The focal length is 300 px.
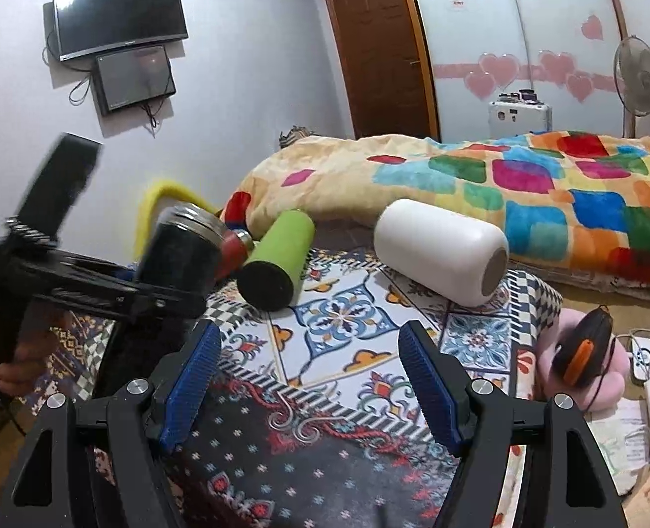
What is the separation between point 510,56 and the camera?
1335mm

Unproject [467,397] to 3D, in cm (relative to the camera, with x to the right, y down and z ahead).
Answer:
(4.0, 3.7, 7.2)

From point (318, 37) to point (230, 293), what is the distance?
9.360ft

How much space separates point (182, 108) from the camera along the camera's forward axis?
4.392 ft

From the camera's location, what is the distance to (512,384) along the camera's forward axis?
0.20m

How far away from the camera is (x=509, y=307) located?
10.52 inches

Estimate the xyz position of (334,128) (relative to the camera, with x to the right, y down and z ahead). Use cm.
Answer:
(10.2, -128.1, 269.4)

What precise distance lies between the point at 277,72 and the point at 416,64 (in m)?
1.21

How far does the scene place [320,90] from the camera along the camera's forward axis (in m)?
2.42

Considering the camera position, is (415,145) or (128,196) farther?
(128,196)

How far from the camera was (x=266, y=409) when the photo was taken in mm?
224

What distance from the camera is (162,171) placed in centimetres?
132.0

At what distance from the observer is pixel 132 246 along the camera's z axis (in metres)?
1.24

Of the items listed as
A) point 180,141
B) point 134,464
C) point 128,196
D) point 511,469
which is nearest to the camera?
point 134,464

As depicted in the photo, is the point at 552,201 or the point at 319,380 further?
the point at 552,201

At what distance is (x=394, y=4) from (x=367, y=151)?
215.3 centimetres

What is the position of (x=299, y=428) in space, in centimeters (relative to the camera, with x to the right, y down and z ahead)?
(-1.8, 12.3, 20.4)

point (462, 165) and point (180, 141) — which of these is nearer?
point (462, 165)

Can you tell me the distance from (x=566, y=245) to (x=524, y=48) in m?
1.74

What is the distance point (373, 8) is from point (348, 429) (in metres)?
3.01

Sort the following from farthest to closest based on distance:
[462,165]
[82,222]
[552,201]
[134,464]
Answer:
[82,222] → [462,165] → [552,201] → [134,464]

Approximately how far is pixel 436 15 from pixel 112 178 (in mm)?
2153

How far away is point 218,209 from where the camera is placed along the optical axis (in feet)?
5.49
